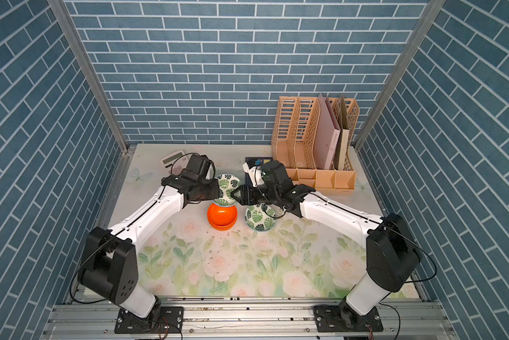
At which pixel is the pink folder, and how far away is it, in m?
(326, 147), 0.975 m
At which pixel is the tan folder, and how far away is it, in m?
(343, 149), 0.948 m
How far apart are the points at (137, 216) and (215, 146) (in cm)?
77.4
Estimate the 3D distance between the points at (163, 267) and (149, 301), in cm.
23.0
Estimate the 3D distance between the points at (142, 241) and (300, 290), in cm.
58.1
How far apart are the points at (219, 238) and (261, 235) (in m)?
0.164
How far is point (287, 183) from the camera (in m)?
0.685
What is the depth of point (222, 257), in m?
0.880
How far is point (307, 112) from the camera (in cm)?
111.6
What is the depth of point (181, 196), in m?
0.585
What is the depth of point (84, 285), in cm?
46.0
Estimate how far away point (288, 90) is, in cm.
102.6
